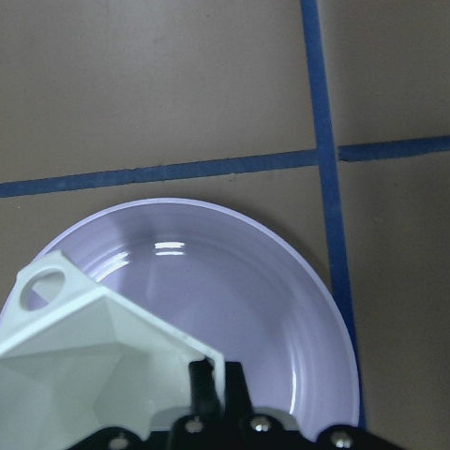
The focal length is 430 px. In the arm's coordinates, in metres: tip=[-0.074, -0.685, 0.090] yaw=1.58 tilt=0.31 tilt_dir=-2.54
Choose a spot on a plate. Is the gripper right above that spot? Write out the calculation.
Plate: pixel (260, 281)
Where the gripper would land: (236, 351)
Error right in the picture ≈ 0.014 m
Error up in the picture ≈ 0.039 m
Picture right, in the arm's axes = (cos(yaw), sin(yaw)) = (cos(1.58), sin(1.58)) = (-0.009, 1.000)
Picture up, in the arm's axes = (-sin(yaw), cos(yaw)) = (-1.000, -0.009)
Move = error right × picture right + error up × picture up = 0.014 × (-0.009, 1.000) + 0.039 × (-1.000, -0.009) = (-0.039, 0.014) m
New position = tip + move = (-0.074, -0.685) + (-0.039, 0.014) = (-0.113, -0.671) m
Distance to move = √((-0.039)² + 0.014²) = 0.041 m
Lined up (within 0.02 m)? 0.041 ≥ 0.02, so no
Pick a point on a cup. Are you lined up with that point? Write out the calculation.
Cup: pixel (87, 376)
Where the gripper would land: (236, 351)
Error right in the picture ≈ -0.059 m
Error up in the picture ≈ -0.002 m
Picture right, in the arm's axes = (cos(yaw), sin(yaw)) = (cos(1.58), sin(1.58)) = (-0.009, 1.000)
Picture up, in the arm's axes = (-sin(yaw), cos(yaw)) = (-1.000, -0.009)
Move = error right × picture right + error up × picture up = -0.059 × (-0.009, 1.000) + (-0.002) × (-1.000, -0.009) = (0.003, -0.059) m
New position = tip + move = (-0.074, -0.685) + (0.003, -0.059) = (-0.071, -0.744) m
Distance to move = √(0.003² + (-0.059)²) = 0.059 m
Lined up (within 0.02 m)? 0.059 ≥ 0.02, so no
